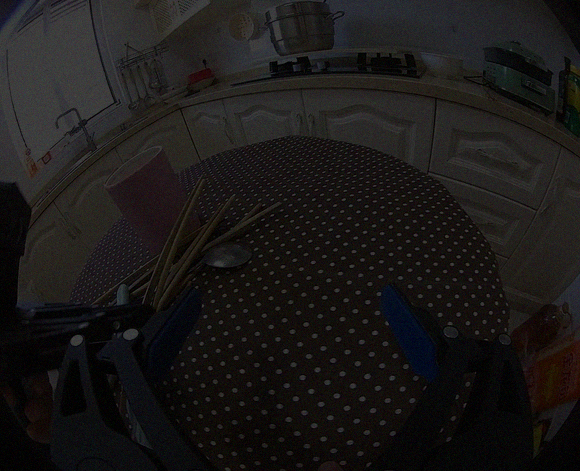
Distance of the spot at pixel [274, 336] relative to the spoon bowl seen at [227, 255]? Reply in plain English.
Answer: The spot at pixel [274, 336] lies at a distance from the spoon bowl seen at [227, 255] of about 9.5 cm.
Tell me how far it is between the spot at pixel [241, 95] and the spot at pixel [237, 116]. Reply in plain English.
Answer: From the spot at pixel [241, 95] to the spot at pixel [237, 116] it is 10.6 cm.
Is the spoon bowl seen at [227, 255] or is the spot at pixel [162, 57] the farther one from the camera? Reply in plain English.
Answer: When the spoon bowl seen at [227, 255] and the spot at pixel [162, 57] are compared by camera distance, the farther is the spot at pixel [162, 57].
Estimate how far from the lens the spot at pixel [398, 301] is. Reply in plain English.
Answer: The camera's distance to the spot at pixel [398, 301] comes out to 9.1 cm.
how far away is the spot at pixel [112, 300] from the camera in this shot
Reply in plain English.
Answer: The spot at pixel [112, 300] sits 19.5 cm from the camera.
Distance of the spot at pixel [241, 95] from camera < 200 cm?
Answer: Yes.
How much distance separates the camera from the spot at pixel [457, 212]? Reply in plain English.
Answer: The photo places the spot at pixel [457, 212] at a depth of 20.1 cm.
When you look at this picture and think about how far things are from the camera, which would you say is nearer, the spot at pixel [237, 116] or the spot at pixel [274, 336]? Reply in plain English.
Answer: Between the spot at pixel [274, 336] and the spot at pixel [237, 116], the nearer to the camera turns out to be the spot at pixel [274, 336].
